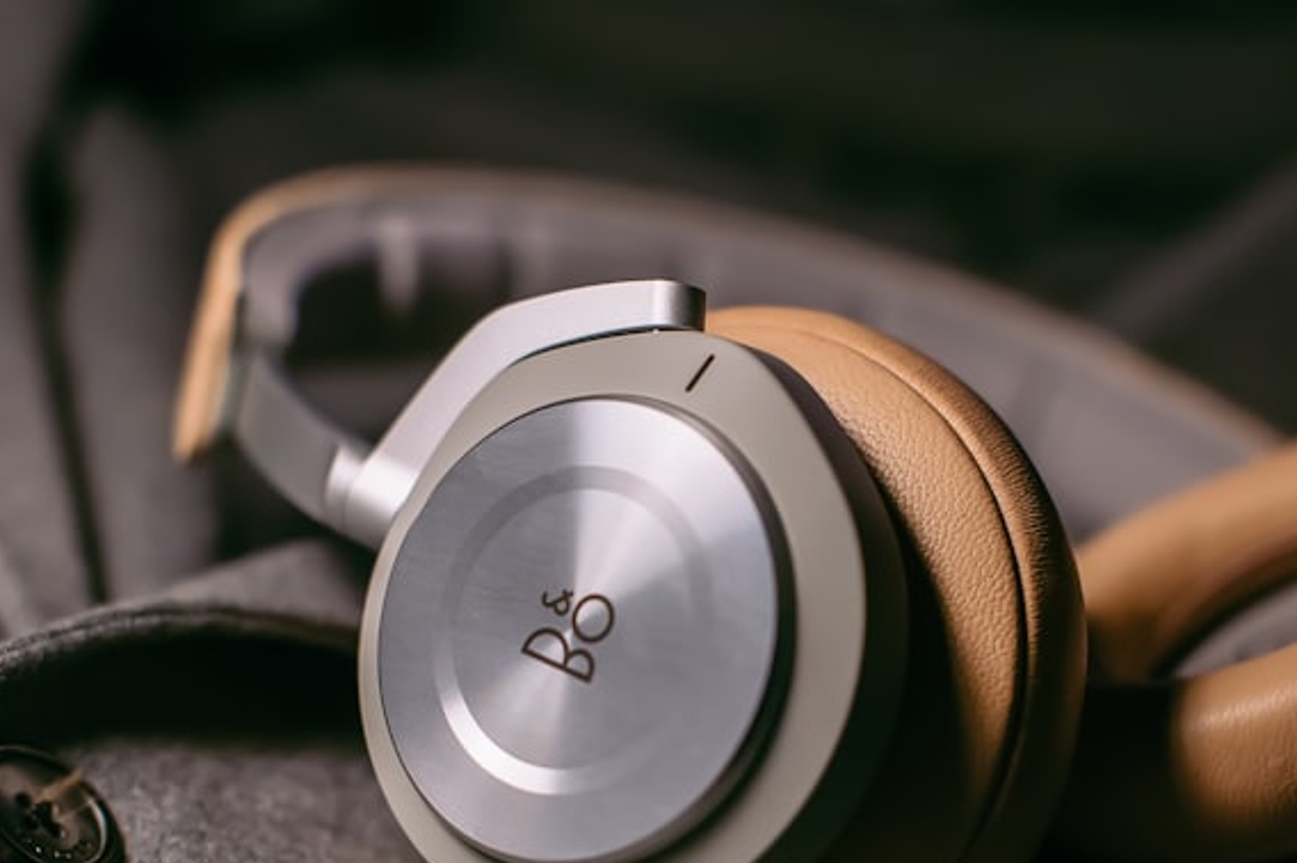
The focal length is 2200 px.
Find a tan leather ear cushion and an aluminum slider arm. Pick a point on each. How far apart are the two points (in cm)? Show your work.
Tan leather ear cushion: at (937, 747), depth: about 25.5 cm
Aluminum slider arm: at (460, 377), depth: about 29.0 cm
Gap across the image: about 7.6 cm
Depth gap = 29.0 - 25.5 = 3.5 cm
Distance = sqrt(gap across the image^2 + depth gap^2) = sqrt(7.6^2 + 3.5^2) = 8.4 cm
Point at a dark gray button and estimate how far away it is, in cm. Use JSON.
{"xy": [42, 820], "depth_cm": 27.9}
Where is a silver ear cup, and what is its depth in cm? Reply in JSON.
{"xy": [635, 638], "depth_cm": 25.8}
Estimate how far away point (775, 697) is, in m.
0.249
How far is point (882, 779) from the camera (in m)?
0.254
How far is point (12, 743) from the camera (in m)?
0.285
